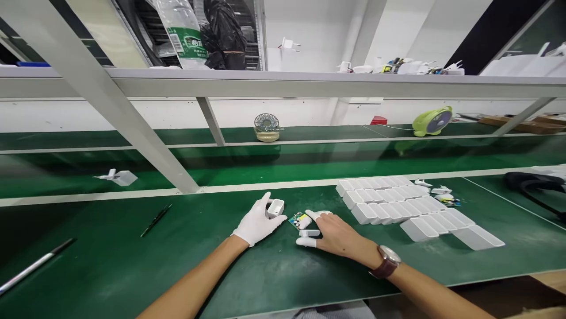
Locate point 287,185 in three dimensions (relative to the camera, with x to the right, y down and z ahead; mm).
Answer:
(8, 108, 460)

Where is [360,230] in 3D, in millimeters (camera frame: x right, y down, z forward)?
(217, 267, 399)

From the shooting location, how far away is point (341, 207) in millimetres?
462

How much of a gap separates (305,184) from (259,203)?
17.1 centimetres

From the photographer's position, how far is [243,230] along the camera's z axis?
33.7cm

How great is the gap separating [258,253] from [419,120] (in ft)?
4.870

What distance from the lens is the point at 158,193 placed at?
1.710 ft

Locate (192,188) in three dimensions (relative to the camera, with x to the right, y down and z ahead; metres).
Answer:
(-0.338, 0.132, 0.505)

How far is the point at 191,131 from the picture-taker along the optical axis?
1.457 m

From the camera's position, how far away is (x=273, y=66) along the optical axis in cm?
195.3

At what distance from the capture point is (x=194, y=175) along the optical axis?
612 millimetres

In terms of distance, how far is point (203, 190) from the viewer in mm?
523

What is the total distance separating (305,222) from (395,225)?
276mm

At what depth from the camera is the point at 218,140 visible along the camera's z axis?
0.834m

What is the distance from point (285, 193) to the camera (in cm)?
51.5
